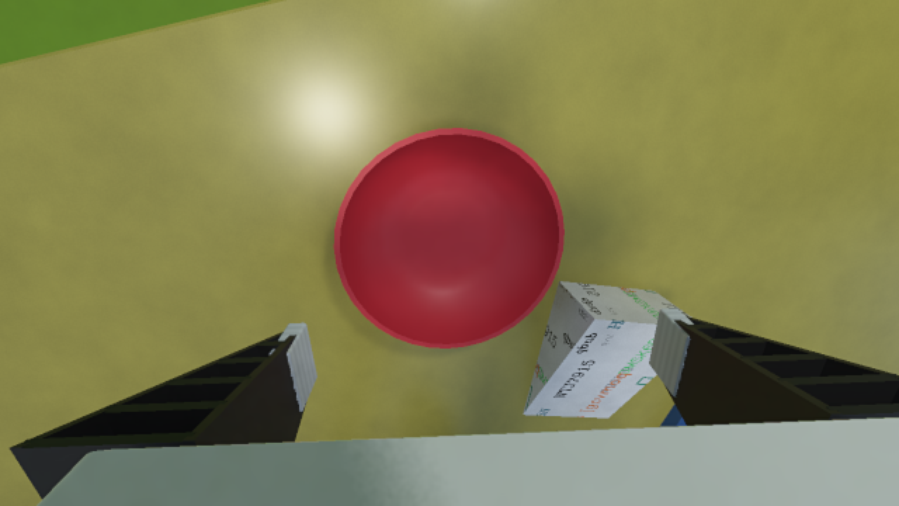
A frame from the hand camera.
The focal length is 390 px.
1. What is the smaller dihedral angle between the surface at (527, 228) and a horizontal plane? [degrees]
46 degrees
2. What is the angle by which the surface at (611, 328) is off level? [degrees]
23 degrees
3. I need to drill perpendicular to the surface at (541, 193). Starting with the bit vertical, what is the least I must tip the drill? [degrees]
65 degrees
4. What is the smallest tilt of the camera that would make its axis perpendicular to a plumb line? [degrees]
69 degrees
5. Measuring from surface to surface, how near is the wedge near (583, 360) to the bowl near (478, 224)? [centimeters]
2.5 cm
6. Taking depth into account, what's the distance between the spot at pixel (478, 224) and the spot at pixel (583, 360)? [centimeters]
11.1 cm
